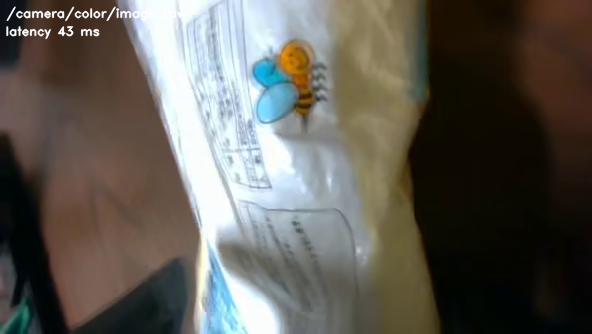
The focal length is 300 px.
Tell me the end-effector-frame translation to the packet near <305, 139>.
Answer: right by 0.3 cm, then up by 4.9 cm, then back by 1.1 cm
